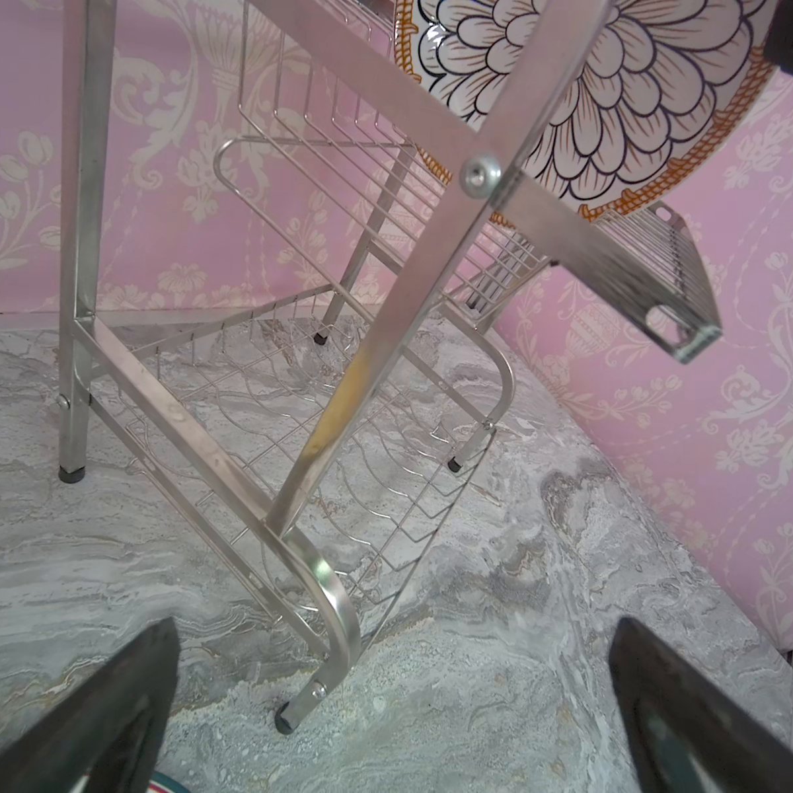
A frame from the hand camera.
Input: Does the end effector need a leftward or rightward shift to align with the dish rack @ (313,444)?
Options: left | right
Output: left
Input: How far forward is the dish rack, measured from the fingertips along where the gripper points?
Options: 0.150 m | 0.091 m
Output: 0.091 m
